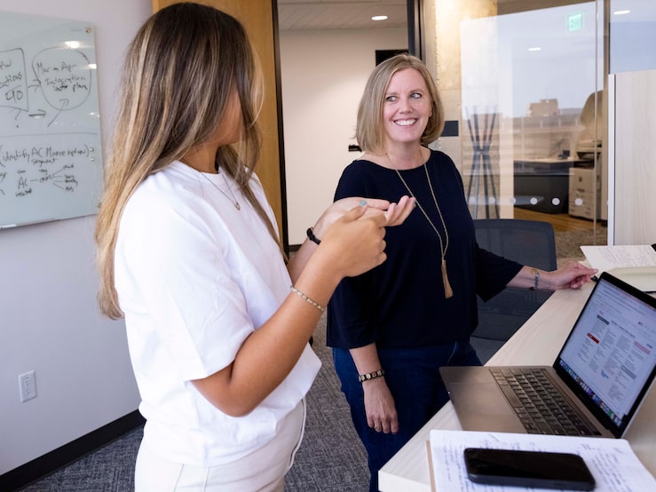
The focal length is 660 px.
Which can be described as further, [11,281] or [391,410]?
[11,281]

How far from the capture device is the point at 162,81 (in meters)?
0.97

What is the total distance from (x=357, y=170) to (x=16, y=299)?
5.74ft

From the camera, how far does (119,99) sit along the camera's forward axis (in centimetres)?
104

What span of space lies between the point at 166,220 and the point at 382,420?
0.91m

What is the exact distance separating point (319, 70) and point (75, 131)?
473cm

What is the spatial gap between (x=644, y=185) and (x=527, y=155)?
158 cm

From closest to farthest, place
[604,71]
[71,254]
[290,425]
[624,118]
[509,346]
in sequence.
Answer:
[290,425] < [509,346] < [624,118] < [71,254] < [604,71]

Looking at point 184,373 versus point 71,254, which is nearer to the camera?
point 184,373

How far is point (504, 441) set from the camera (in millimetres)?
976

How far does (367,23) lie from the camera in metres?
7.01

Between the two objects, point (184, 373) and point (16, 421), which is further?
point (16, 421)

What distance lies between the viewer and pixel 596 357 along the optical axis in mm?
1184

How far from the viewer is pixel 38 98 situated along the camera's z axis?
2.74 meters

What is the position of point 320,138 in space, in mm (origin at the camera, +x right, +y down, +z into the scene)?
(-80, -1208, 7437)

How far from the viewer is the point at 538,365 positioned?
1397mm

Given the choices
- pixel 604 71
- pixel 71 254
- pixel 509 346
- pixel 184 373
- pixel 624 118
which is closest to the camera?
pixel 184 373

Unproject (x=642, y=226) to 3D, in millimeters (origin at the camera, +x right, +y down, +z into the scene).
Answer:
(1205, -77, 2531)

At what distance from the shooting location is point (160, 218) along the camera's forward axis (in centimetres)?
91

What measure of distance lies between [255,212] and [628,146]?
1870 millimetres

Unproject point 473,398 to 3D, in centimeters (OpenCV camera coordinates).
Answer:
(27, 28, 121)

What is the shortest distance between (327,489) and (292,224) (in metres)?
5.10

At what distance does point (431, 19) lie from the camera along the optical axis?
13.5 feet
